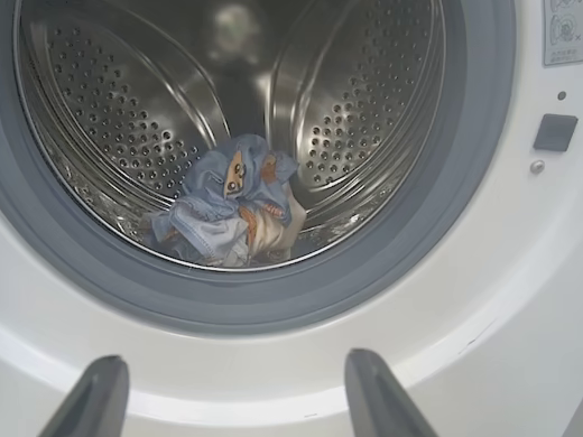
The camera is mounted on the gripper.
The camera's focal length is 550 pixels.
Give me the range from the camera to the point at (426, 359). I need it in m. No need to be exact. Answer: around 0.40 m
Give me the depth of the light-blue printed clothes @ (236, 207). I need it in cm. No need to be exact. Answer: around 48 cm
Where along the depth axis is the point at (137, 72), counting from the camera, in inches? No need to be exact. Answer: around 23 in
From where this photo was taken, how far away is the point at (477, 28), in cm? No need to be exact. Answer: around 31 cm
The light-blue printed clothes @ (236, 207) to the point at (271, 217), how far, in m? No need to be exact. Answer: around 0.04 m
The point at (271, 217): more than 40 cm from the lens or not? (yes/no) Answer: yes
